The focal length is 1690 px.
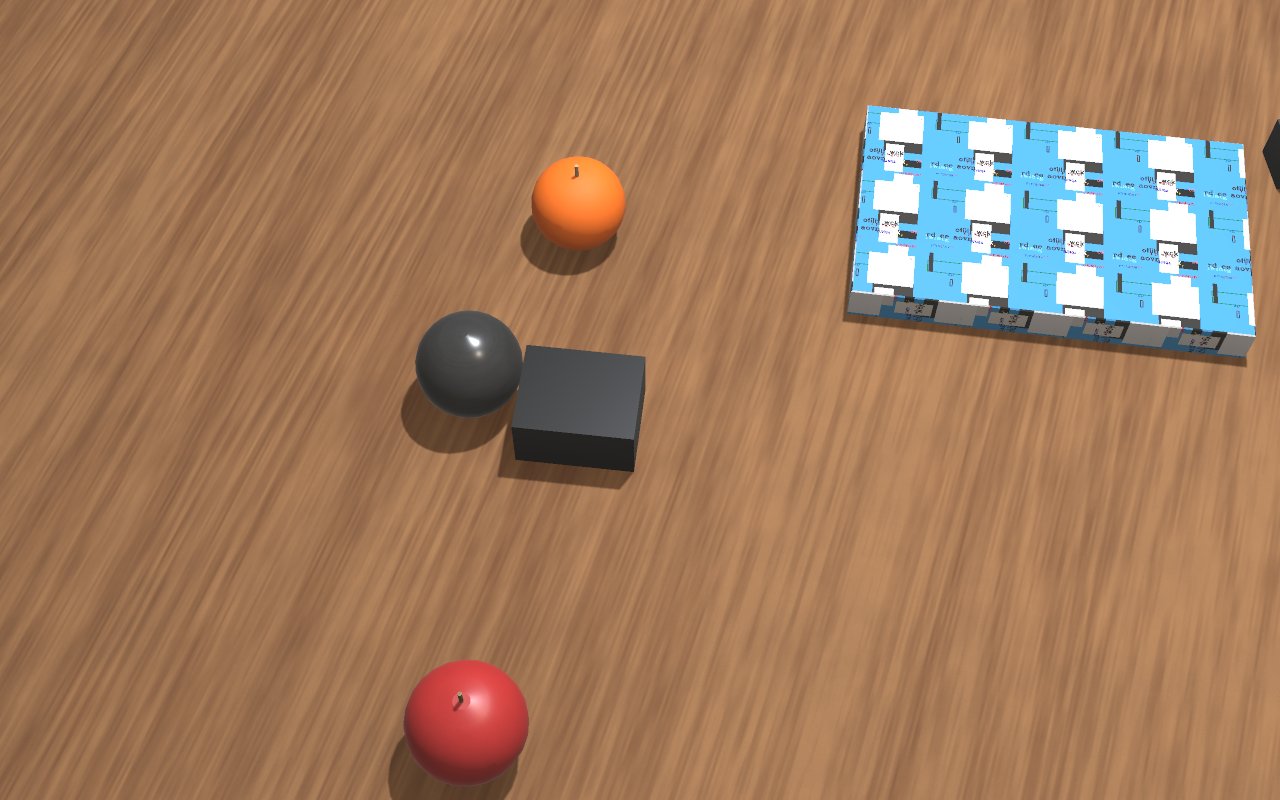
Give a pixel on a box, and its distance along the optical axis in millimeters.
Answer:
[1053,232], 1111 millimeters

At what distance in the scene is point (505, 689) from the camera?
0.91 metres

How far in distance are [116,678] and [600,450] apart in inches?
12.27

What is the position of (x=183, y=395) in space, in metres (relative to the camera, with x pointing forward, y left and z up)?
(1.075, 0.291, 0.003)

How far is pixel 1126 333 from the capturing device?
42.66 inches

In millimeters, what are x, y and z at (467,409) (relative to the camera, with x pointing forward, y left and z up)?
(1030, 105, -6)

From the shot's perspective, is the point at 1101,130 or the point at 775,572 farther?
the point at 1101,130

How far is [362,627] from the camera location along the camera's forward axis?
3.248ft

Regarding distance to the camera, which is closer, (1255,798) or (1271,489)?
(1255,798)

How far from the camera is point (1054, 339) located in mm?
1098

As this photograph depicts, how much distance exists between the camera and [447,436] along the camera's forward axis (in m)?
1.06

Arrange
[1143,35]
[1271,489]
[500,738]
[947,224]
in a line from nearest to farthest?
[500,738] → [1271,489] → [947,224] → [1143,35]

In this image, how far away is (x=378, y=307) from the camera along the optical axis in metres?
1.11

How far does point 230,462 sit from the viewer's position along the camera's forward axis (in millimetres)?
1049

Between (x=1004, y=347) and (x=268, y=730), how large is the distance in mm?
518

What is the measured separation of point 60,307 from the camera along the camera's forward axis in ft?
3.65

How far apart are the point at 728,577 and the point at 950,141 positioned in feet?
1.17

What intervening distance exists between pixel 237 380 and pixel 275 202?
14.5 cm
